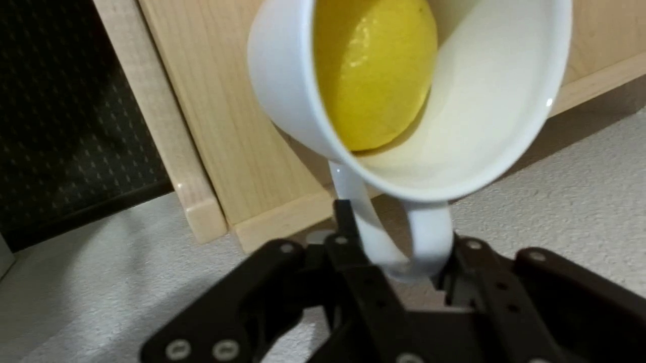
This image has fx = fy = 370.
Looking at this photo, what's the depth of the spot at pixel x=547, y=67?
12.4 centimetres
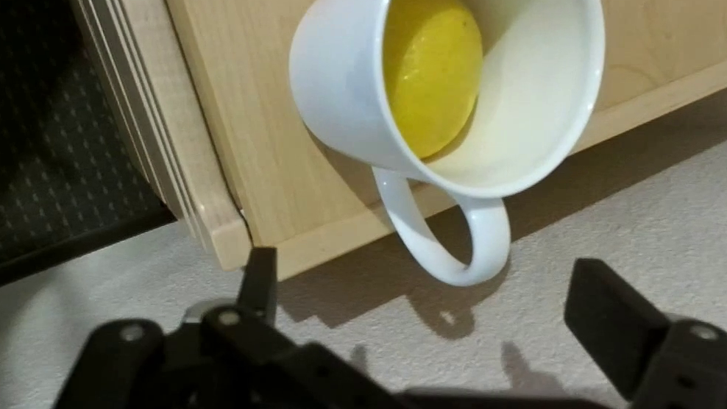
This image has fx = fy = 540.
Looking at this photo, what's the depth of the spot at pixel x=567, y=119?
19.4 centimetres
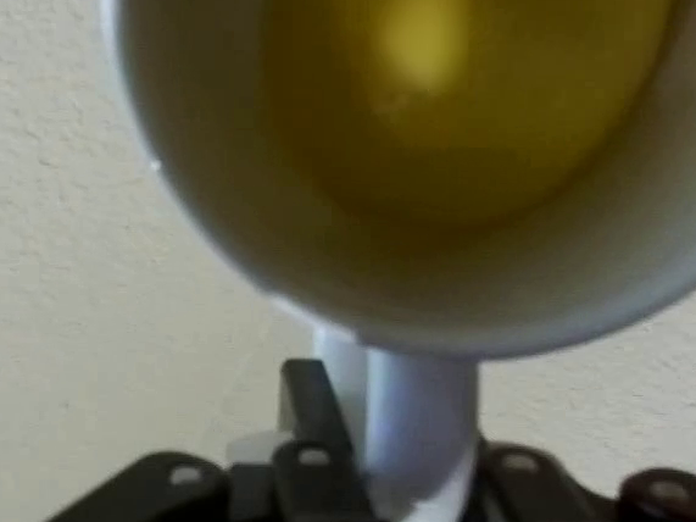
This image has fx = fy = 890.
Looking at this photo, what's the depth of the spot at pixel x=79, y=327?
46.7 centimetres
